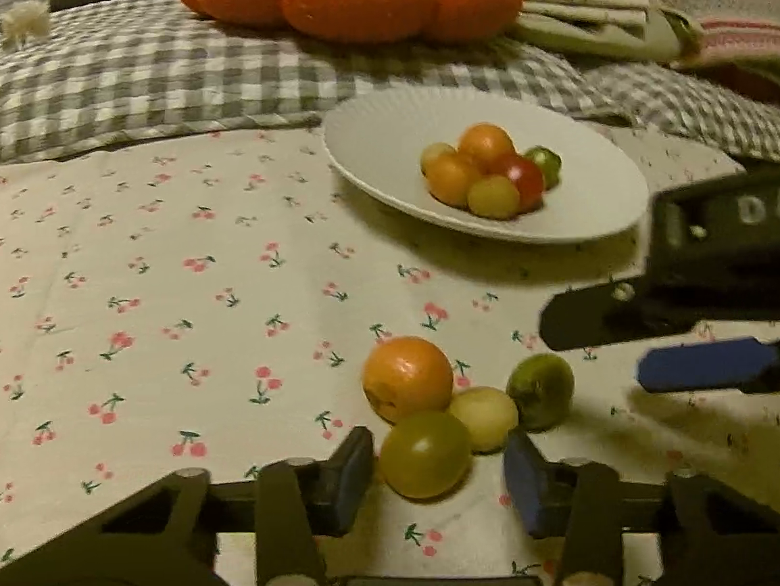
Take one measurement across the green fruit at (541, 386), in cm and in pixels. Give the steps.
True size ≈ 3.0 cm
Edges: (529, 357), (557, 424)
Size in pixels = √((557 − 529)² + (424 − 357)²) = 73 px
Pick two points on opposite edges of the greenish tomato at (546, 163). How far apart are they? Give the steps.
True size ≈ 2.8 cm
Edges: (535, 146), (558, 182)
Size in pixels = √((558 − 535)² + (182 − 146)²) = 43 px
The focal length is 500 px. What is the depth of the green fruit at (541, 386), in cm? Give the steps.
Distance from the camera = focal length × true size / size in pixels = 500 × 3.0 / 73 = 20.5 cm
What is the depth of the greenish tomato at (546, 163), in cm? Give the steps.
Distance from the camera = focal length × true size / size in pixels = 500 × 2.8 / 43 = 32.6 cm
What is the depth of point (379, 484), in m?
0.17
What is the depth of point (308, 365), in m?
0.20
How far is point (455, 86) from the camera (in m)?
0.40
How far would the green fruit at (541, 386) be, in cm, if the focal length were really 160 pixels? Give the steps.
Distance from the camera = focal length × true size / size in pixels = 160 × 3.0 / 73 = 6.6 cm
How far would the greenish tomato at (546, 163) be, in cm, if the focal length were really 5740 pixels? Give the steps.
Distance from the camera = focal length × true size / size in pixels = 5740 × 2.8 / 43 = 373.8 cm
